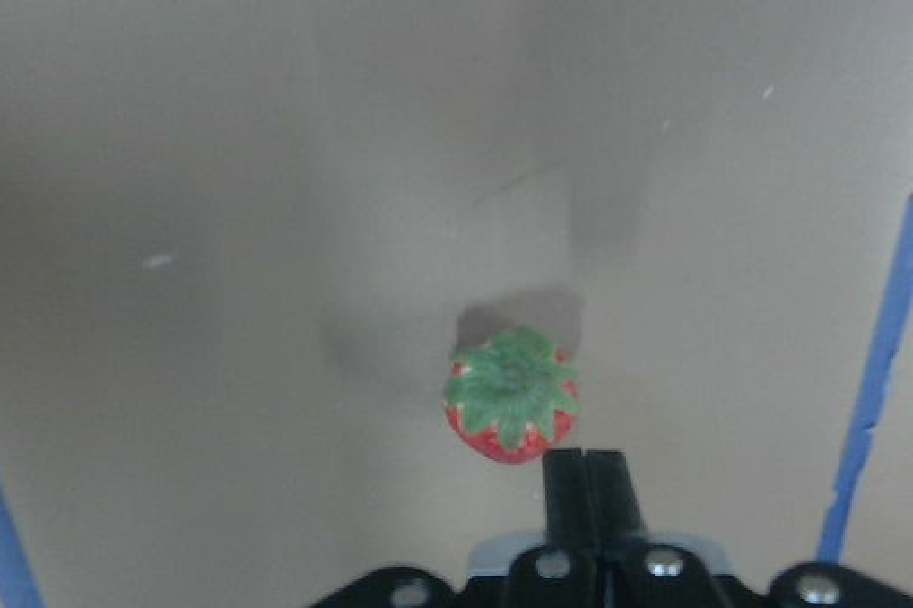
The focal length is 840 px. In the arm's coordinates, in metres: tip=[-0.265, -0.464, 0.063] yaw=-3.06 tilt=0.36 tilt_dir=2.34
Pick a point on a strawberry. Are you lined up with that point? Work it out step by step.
Strawberry: pixel (512, 399)
Where the gripper would land: (525, 361)
Offset right in the picture ≈ -0.005 m
Offset up in the picture ≈ -0.008 m
Picture right, in the arm's axes = (cos(yaw), sin(yaw)) = (cos(-3.06), sin(-3.06)) = (-0.997, -0.082)
Picture up, in the arm's axes = (-sin(yaw), cos(yaw)) = (0.082, -0.997)
Move = offset right × picture right + offset up × picture up = -0.005 × (-0.997, -0.082) + (-0.008) × (0.082, -0.997) = (0.004, 0.008) m
Goal = tip + move = (-0.265, -0.464) + (0.004, 0.008) = (-0.261, -0.456) m
Distance to move = √(0.004² + 0.008²) = 0.009 m
Lined up (within 0.02 m)? 0.009 < 0.02, so yes
